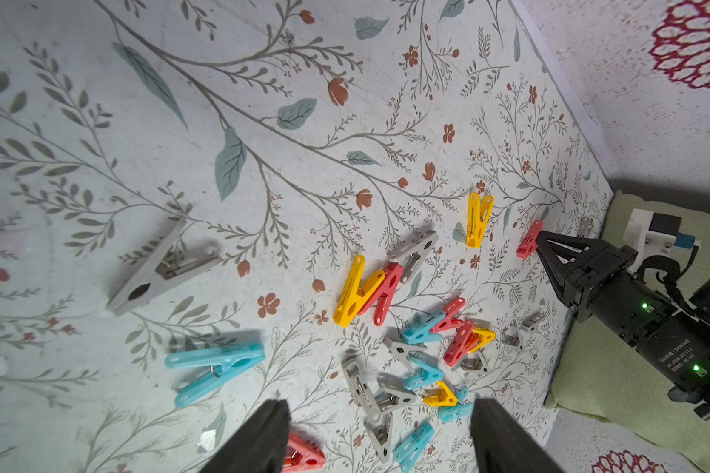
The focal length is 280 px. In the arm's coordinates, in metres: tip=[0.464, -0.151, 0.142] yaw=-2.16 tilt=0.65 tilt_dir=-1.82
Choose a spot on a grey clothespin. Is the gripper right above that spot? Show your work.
Grey clothespin: pixel (147, 284)
Going straight down, the gripper lands at: (274, 284)
Error right in the picture ≈ -0.066 m
Error up in the picture ≈ 0.018 m
Picture right, in the arm's axes = (cos(yaw), sin(yaw)) = (cos(-2.16), sin(-2.16)) = (-0.556, -0.831)
Picture up, in the arm's axes = (-sin(yaw), cos(yaw)) = (0.831, -0.556)
Move = error right × picture right + error up × picture up = -0.066 × (-0.556, -0.831) + 0.018 × (0.831, -0.556) = (0.052, 0.045) m
Goal = tip + move = (0.464, -0.151) + (0.052, 0.045) = (0.516, -0.106) m
Distance to move = √(0.052² + 0.045²) = 0.069 m
Lined up (within 0.02 m)? 0.069 ≥ 0.02, so no
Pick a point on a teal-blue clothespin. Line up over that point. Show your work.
Teal-blue clothespin: pixel (408, 451)
Going straight down, the gripper lands at: (274, 284)
Error right in the picture ≈ 0.129 m
Error up in the picture ≈ -0.225 m
Picture right, in the arm's axes = (cos(yaw), sin(yaw)) = (cos(-2.16), sin(-2.16)) = (-0.556, -0.831)
Picture up, in the arm's axes = (-sin(yaw), cos(yaw)) = (0.831, -0.556)
Move = error right × picture right + error up × picture up = 0.129 × (-0.556, -0.831) + (-0.225) × (0.831, -0.556) = (-0.259, 0.018) m
Goal = tip + move = (0.464, -0.151) + (-0.259, 0.018) = (0.205, -0.133) m
Distance to move = √((-0.259)² + 0.018²) = 0.260 m
Already lined up (within 0.02 m)? 0.260 ≥ 0.02, so no
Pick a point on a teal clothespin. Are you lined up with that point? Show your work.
Teal clothespin: pixel (428, 374)
Going straight down, the gripper lands at: (274, 284)
Error right in the picture ≈ 0.148 m
Error up in the picture ≈ -0.132 m
Picture right, in the arm's axes = (cos(yaw), sin(yaw)) = (cos(-2.16), sin(-2.16)) = (-0.556, -0.831)
Picture up, in the arm's axes = (-sin(yaw), cos(yaw)) = (0.831, -0.556)
Move = error right × picture right + error up × picture up = 0.148 × (-0.556, -0.831) + (-0.132) × (0.831, -0.556) = (-0.192, -0.050) m
Goal = tip + move = (0.464, -0.151) + (-0.192, -0.050) = (0.272, -0.201) m
Distance to move = √((-0.192)² + (-0.050)²) = 0.198 m
Lined up (within 0.02 m)? 0.198 ≥ 0.02, so no
